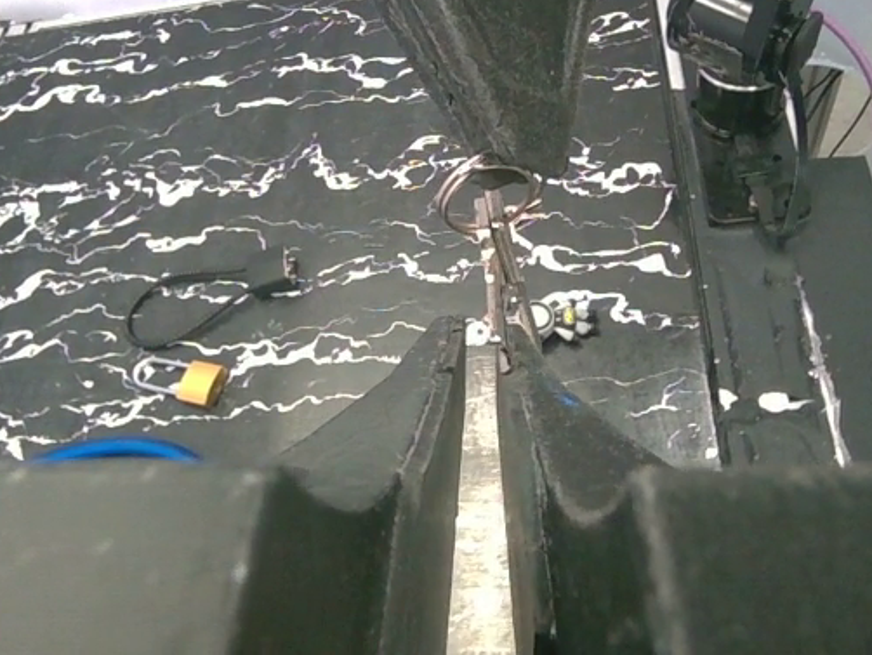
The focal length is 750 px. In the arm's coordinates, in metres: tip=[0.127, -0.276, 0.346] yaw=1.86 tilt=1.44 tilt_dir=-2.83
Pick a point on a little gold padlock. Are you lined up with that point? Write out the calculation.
Little gold padlock: at (202, 376)
Where the gripper would land if lowered straight down: (574, 583)
Gap right in the picture ≈ -0.253 m
Gap up in the picture ≈ 0.138 m
Picture right, in the arm's axes = (cos(yaw), sin(yaw)) = (cos(1.86), sin(1.86)) = (-0.285, 0.958)
Picture up, in the arm's axes = (-sin(yaw), cos(yaw)) = (-0.958, -0.285)
Move = gap right × picture right + gap up × picture up = -0.253 × (-0.285, 0.958) + 0.138 × (-0.958, -0.285) = (-0.060, -0.282) m
Target = tip + move = (0.127, -0.276) + (-0.060, -0.282) = (0.067, -0.558) m
Distance to move = √((-0.060)² + (-0.282)²) = 0.288 m
Lined up (within 0.02 m)? 0.288 ≥ 0.02, so no
